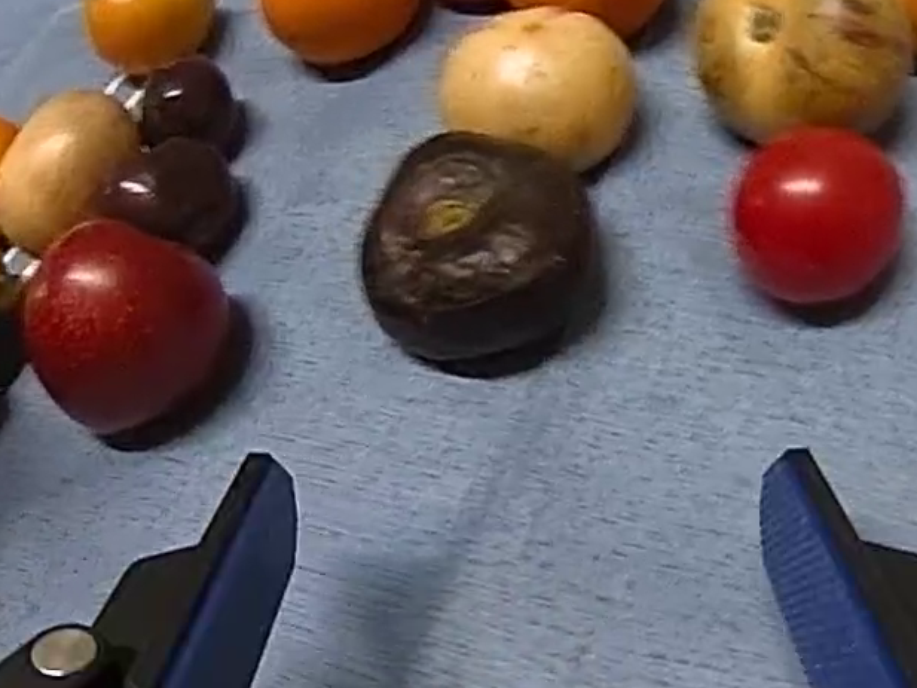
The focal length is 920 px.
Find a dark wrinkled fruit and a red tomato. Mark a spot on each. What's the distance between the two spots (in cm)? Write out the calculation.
Dark wrinkled fruit: at (473, 242), depth ≈ 15.7 cm
Red tomato: at (815, 214), depth ≈ 14.3 cm
Gap in the image plane ≈ 5.6 cm
Depth gap = 15.7 − 14.3 = 1.4 cm
Straight-line distance = √(gap in the image plane² + depth gap²) = √(5.6² + 1.4²) = 5.8 cm
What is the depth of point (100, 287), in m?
0.153
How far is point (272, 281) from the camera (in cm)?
19.2
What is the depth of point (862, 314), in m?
0.154
